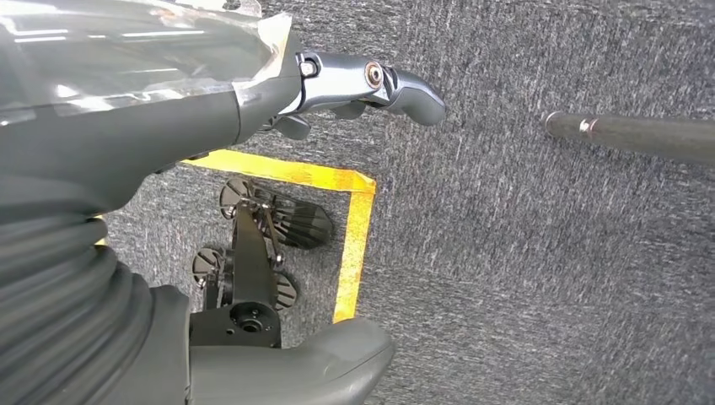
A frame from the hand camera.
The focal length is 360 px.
> From this vantage point, how far off is the point at (319, 189)?
[a] 21.1 in
[b] 13.3 in
[c] 8.4 in
[c]
> From this vantage point, how far off is the dark pole @ (632, 136)?
[a] 4.6 in
[b] 2.6 in
[a]
> From this vantage point, how far off is the point at (629, 220)?
[a] 7.3 in
[b] 11.8 in
[a]
> From this vantage point, how far off is the point at (536, 292)?
[a] 5.7 in
[b] 4.0 in
[c] 8.1 in
[c]
> From this vantage point, how far off is the point at (516, 175)?
[a] 7.5 in
[b] 1.4 in
[c] 2.4 in
[d] 4.3 in
[a]
> From this vantage point, how far off is the point at (318, 127)?
[a] 8.1 in
[b] 12.8 in
[a]
> Measure the point at (629, 220) to the dark pole @ (632, 136), straight line.
[a] 11.4 in
[b] 6.3 in
[c] 3.5 in
[d] 2.0 in
[c]
> Let me know the depth of the point at (495, 24).
[a] 6.8 in
[b] 4.3 in
[c] 10.6 in
[d] 2.7 in
[a]
